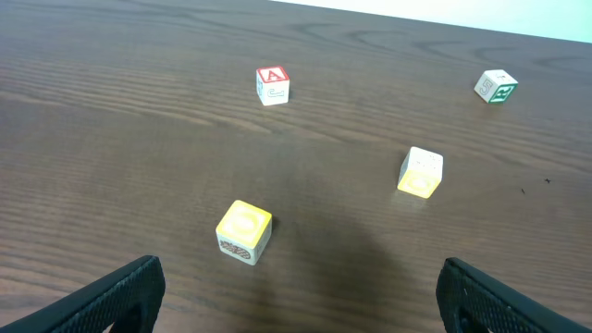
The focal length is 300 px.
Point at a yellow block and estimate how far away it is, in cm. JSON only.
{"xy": [245, 221], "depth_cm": 20.9}
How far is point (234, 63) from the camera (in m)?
0.40
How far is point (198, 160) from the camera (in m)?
0.28
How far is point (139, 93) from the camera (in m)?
0.34
